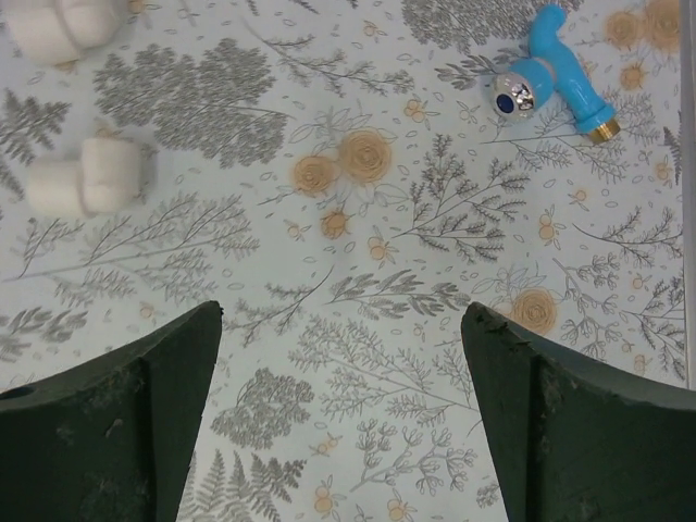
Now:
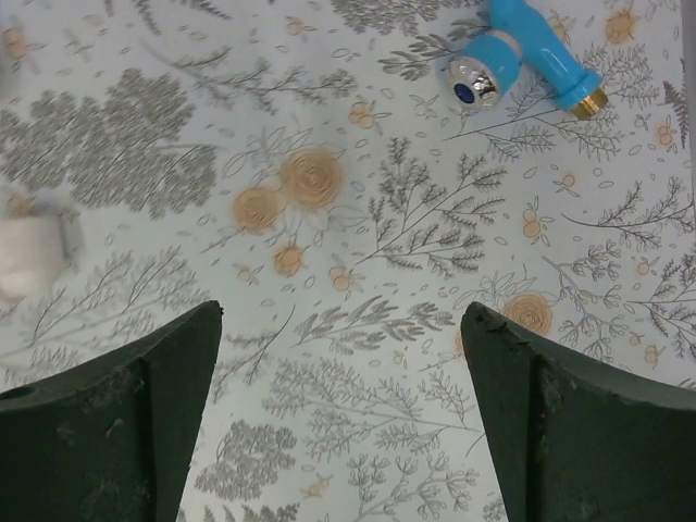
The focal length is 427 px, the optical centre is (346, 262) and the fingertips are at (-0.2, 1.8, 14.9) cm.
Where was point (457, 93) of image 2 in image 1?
[498, 104]
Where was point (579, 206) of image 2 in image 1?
[587, 219]
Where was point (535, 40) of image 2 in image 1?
[566, 72]
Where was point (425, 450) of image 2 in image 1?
[431, 424]
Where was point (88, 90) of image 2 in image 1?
[188, 50]
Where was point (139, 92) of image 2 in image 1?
[231, 59]
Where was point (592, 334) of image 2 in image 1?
[589, 336]
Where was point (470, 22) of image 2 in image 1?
[513, 51]
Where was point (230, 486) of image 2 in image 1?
[244, 432]
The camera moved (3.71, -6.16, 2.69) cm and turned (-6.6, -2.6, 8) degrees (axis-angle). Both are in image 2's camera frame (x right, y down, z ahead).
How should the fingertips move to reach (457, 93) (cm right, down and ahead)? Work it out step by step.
Same point in image 1: (498, 104)
Lens distortion: small
With the camera's turn undone = (498, 104) rotated by (6.6, 2.6, -8) degrees = (500, 19)
Parallax in y = 19 - 93 = -74 px
Pixels from centre = 19 - 262 = -243 px
Depth = (focal length * move down - pixels from centre * move ahead) / parallax = (427 * (-6.16) - (-243) * 2.69) / (-74) = (-2630.32 - (-653.67)) / (-74) = -1976.65 / (-74) = 26.7 cm
Right of the camera ~ 7.1 cm
Down from the camera ~ -10.7 cm
Offset = (right, down, depth) - fingertips = (7.1, -10.7, 26.7) - (-0.2, 1.8, 14.9) = (7.3, -12.5, 11.8) cm
Between the fingers? no
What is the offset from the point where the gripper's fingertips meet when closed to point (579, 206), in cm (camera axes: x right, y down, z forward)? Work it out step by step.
Same point in image 1: (587, 219)
Lens distortion: small
With the camera's turn undone = (587, 219) rotated by (6.6, 2.6, -8) degrees = (607, 130)
Parallax in y = 130 - 206 = -76 px
Pixels from centre = 130 - 262 = -132 px
Depth = (focal length * move down - pixels from centre * move ahead) / parallax = (427 * (-6.16) - (-132) * 2.69) / (-76) = (-2630.32 - (-355.08)) / (-76) = -2275.24 / (-76) = 29.9 cm
Right of the camera = (x - centre x) * depth / focal length = (579 - 346) * 29.9 / 427 = 16.3 cm
Down from the camera = (y - centre y) * depth / focal length = (206 - 262) * 29.9 / 427 = -3.9 cm
Offset = (right, down, depth) - fingertips = (16.3, -3.9, 29.9) - (-0.2, 1.8, 14.9) = (16.5, -5.7, 15.0) cm
Between the fingers? no
